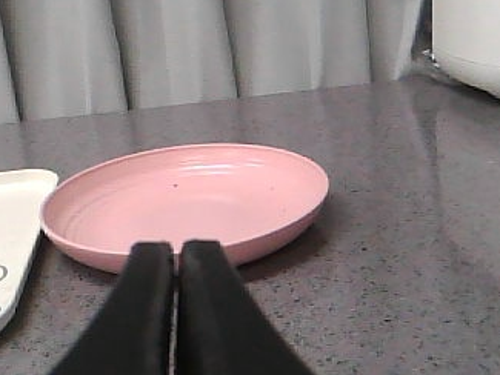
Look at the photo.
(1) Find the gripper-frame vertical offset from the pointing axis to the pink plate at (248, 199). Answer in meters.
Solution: Down by 0.193 m.
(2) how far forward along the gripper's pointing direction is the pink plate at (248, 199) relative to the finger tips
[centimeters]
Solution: Approx. 39.4 cm.
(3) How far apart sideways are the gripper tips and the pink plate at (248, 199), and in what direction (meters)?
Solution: Right by 0.055 m.
